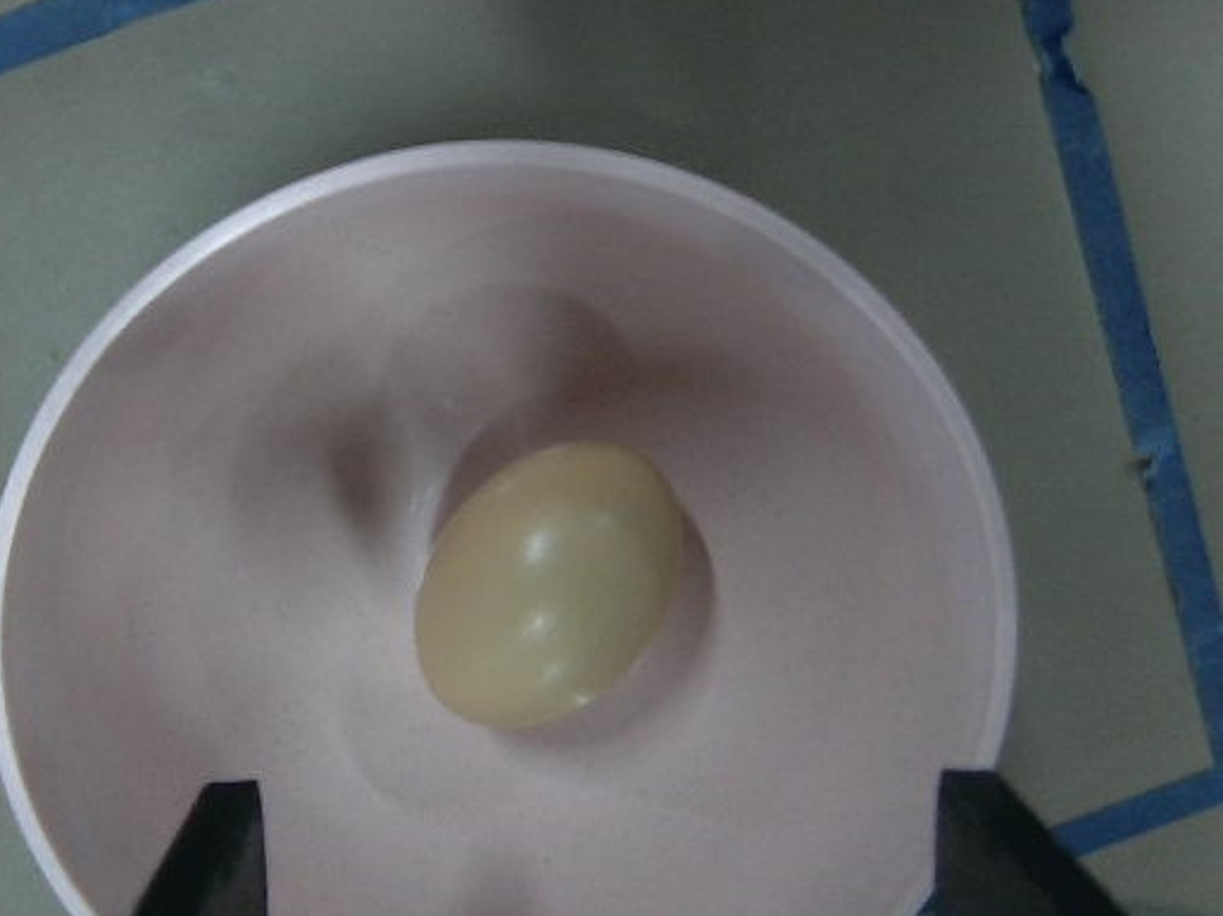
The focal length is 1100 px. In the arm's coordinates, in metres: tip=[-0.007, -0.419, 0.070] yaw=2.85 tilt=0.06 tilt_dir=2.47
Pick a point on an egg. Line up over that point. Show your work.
Egg: pixel (550, 584)
Going straight down, the gripper lands at: (568, 714)
Gap right in the picture ≈ -0.003 m
Gap up in the picture ≈ 0.024 m
Picture right, in the arm's axes = (cos(yaw), sin(yaw)) = (cos(2.85), sin(2.85)) = (-0.958, 0.287)
Picture up, in the arm's axes = (-sin(yaw), cos(yaw)) = (-0.287, -0.958)
Move = gap right × picture right + gap up × picture up = -0.003 × (-0.958, 0.287) + 0.024 × (-0.287, -0.958) = (-0.004, -0.024) m
Goal = tip + move = (-0.007, -0.419) + (-0.004, -0.024) = (-0.011, -0.443) m
Length of the move = √((-0.004)² + (-0.024)²) = 0.024 m
Already lined up (within 0.02 m)? 0.024 ≥ 0.02, so no
